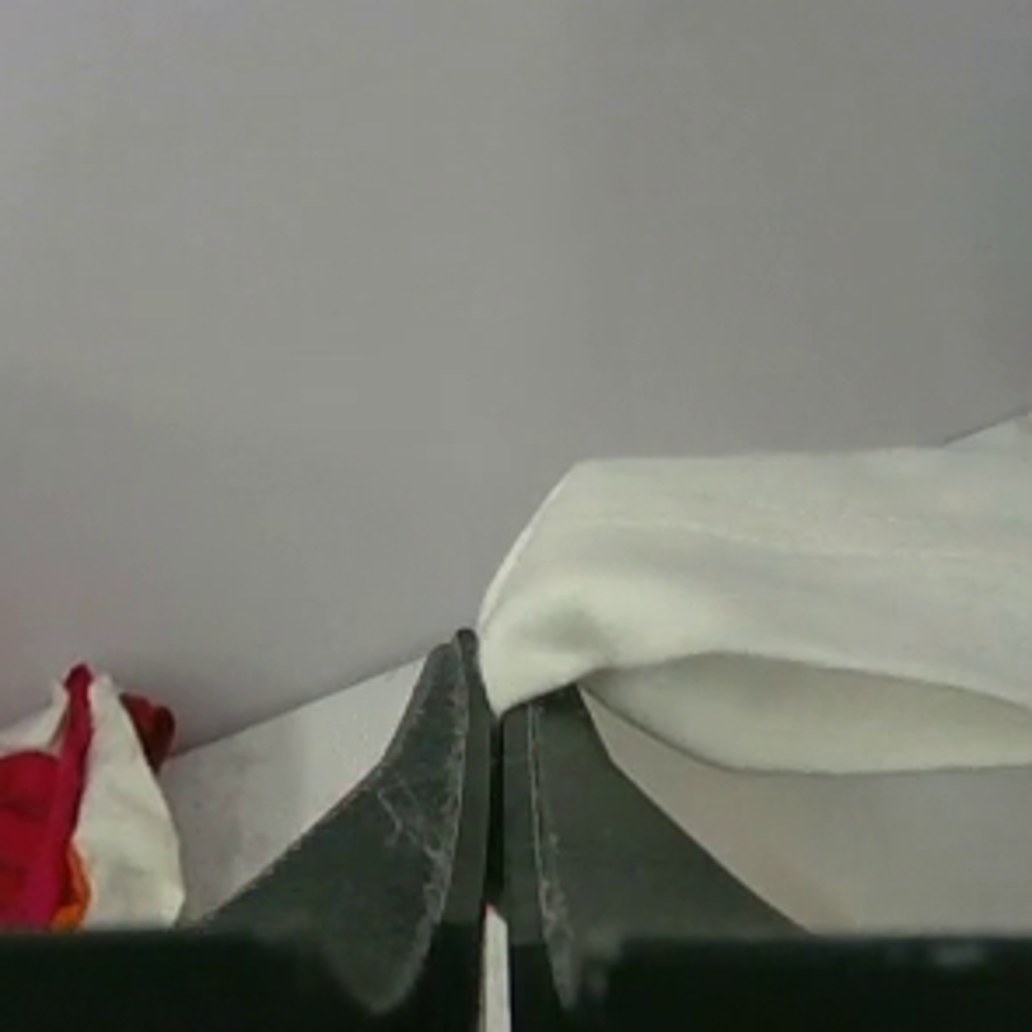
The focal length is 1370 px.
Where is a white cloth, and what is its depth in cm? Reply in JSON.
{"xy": [855, 610], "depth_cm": 13.3}
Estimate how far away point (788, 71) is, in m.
0.665
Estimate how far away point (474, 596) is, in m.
0.927
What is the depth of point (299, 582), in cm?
91.1
